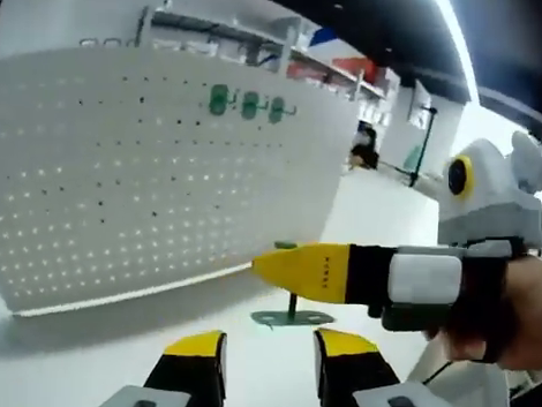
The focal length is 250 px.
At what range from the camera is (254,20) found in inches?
95.44

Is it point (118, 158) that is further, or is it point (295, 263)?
point (118, 158)

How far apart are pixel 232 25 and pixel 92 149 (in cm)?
235.6

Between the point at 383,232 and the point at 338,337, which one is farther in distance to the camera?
the point at 383,232

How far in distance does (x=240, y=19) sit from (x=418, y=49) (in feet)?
9.18

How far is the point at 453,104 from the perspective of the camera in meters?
3.81

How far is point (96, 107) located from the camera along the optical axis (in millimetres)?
207

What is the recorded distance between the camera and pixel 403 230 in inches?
34.99

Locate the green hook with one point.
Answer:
[291,311]

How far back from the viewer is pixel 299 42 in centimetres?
241.2

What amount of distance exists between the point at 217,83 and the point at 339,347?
12.29 inches

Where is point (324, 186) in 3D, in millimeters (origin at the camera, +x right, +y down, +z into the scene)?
(119, -39, 537)

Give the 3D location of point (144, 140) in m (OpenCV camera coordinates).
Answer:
(-0.153, -0.079, 0.264)

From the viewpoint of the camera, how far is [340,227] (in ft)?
2.54

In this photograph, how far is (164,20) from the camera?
5.348 feet

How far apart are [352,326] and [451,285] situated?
1.251 ft

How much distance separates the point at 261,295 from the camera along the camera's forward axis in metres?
0.43

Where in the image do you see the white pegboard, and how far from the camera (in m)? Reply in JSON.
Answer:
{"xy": [126, 166], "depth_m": 0.263}

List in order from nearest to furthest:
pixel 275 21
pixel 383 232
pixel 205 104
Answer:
pixel 205 104 < pixel 383 232 < pixel 275 21
